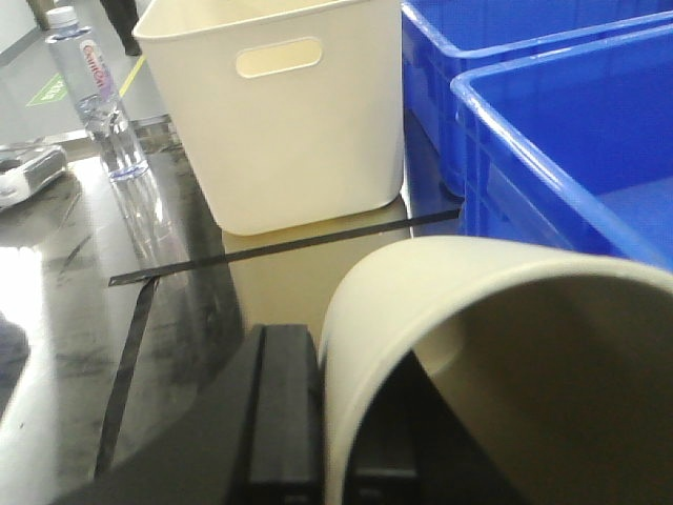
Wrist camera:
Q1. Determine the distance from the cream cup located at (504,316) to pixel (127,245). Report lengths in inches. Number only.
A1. 22.0

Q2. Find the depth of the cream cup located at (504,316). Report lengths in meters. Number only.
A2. 0.153

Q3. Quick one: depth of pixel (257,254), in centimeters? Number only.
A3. 57.4

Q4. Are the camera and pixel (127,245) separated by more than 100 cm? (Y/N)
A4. N

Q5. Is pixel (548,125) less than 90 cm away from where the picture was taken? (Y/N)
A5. Y

